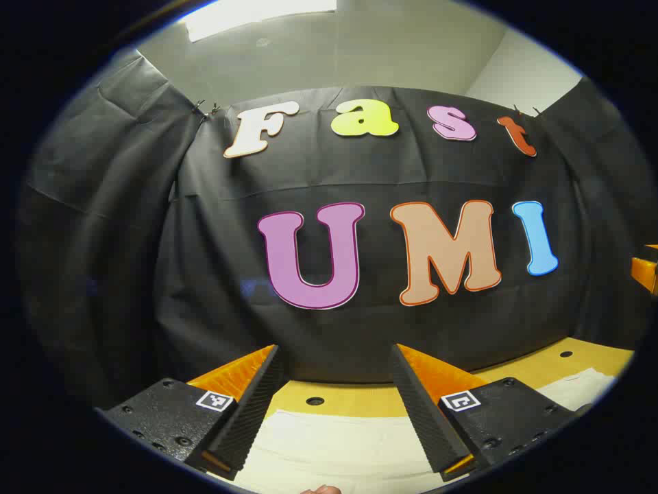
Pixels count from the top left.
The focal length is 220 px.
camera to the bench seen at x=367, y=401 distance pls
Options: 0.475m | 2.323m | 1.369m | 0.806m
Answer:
0.475m
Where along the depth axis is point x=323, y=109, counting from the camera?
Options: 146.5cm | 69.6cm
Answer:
69.6cm
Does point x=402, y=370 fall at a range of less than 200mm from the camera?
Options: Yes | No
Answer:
Yes
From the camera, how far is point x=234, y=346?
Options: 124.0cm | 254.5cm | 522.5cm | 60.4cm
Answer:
60.4cm
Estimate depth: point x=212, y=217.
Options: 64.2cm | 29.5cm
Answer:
64.2cm
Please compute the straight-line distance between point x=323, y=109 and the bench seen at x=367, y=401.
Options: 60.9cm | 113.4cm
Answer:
113.4cm
